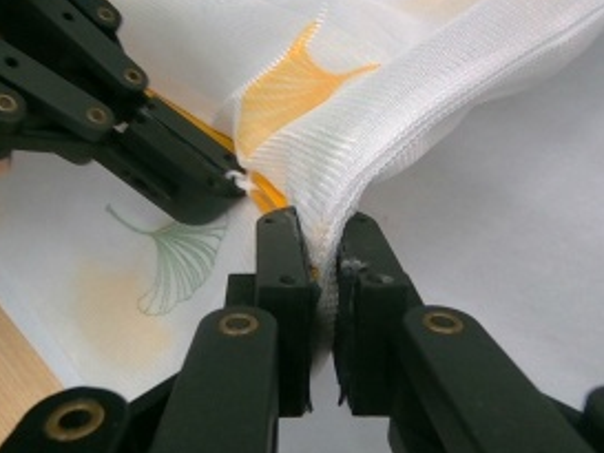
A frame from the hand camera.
1. How much distance separates the camera from point <397, 202> (m)?
0.161 m.
2. Find the distance between point <5, 1> and the camera. Give it in m.
0.134 m.
3. hey which is further back, point <34, 288> or point <532, 217>
Point <34, 288>.
4. How far from point <34, 288> is point <315, 261> (m)?
0.157 m.
5. How far would I have to move to get from point <397, 202> to point <299, 43> in a straight line (m)?
0.068 m.
6. Which sits in front relative to the camera, point <315, 261> or point <29, 339>?
Point <315, 261>.
